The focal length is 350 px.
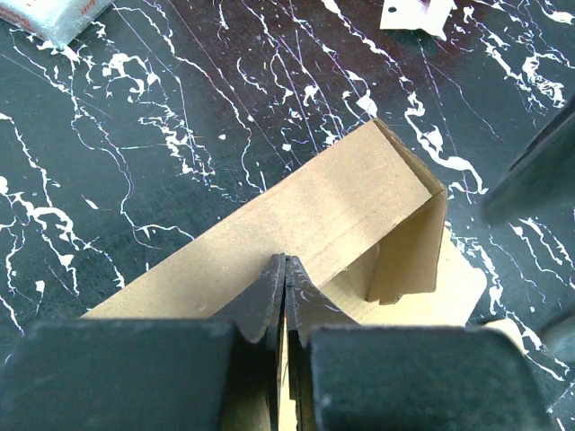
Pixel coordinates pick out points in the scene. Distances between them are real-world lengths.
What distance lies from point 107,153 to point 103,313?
0.499 feet

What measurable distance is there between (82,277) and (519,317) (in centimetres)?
30.3

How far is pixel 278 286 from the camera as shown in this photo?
0.345 ft

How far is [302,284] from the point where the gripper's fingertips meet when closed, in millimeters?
42

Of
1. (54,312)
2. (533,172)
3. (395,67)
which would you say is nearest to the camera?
(533,172)

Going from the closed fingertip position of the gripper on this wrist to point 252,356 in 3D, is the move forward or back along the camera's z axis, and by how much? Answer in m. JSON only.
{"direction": "back", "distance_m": 0.104}

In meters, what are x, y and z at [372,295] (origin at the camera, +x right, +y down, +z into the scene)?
(0.056, 0.051, 0.232)

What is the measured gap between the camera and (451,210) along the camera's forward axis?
0.270 m

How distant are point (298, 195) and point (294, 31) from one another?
0.205 meters

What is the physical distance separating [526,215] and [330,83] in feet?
0.673

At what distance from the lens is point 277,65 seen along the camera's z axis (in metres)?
0.288

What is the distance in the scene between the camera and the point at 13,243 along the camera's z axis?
222mm

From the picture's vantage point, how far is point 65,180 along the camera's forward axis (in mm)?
238

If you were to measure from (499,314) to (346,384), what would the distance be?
27.0 cm

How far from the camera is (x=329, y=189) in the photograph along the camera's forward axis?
164mm

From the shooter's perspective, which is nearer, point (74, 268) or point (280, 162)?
point (74, 268)

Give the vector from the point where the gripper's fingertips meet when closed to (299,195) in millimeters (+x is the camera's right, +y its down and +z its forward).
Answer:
(7, -30, 12)

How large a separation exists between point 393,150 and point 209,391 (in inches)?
6.44

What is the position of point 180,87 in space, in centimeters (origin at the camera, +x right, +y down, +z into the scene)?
(-8.4, -10.2, 27.0)

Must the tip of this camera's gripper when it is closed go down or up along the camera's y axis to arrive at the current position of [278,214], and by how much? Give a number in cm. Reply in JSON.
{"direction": "up", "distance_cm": 2.1}

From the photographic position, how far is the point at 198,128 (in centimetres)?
26.2

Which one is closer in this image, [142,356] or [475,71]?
[142,356]

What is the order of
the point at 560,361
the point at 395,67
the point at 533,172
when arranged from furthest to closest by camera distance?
the point at 395,67
the point at 560,361
the point at 533,172

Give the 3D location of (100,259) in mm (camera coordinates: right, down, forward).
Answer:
(-123, 26, 226)

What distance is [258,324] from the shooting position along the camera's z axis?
0.251 feet

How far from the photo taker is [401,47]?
31.1 centimetres
